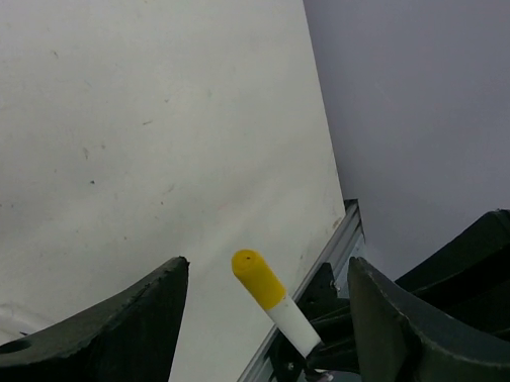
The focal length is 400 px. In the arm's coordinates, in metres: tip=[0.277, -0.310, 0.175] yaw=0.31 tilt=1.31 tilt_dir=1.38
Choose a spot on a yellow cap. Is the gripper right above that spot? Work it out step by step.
Yellow cap: at (251, 270)
Spot straight below the gripper: (251, 260)
Offset right in the picture ≈ 0.000 m
Offset up in the picture ≈ -0.003 m
Picture right, in the arm's axes = (cos(yaw), sin(yaw)) = (cos(0.31), sin(0.31)) = (0.952, 0.305)
Picture up, in the arm's axes = (-sin(yaw), cos(yaw)) = (-0.305, 0.952)
Move = offset right * picture right + offset up * picture up = 0.000 * (0.952, 0.305) + (-0.003) * (-0.305, 0.952) = (0.001, -0.003) m
New position = tip + move = (0.277, -0.310) + (0.001, -0.003) = (0.278, -0.313) m
Distance to move = sqrt(0.001^2 + (-0.003)^2) = 0.003 m
Lined up (within 0.02 m)? 0.003 < 0.02, so yes
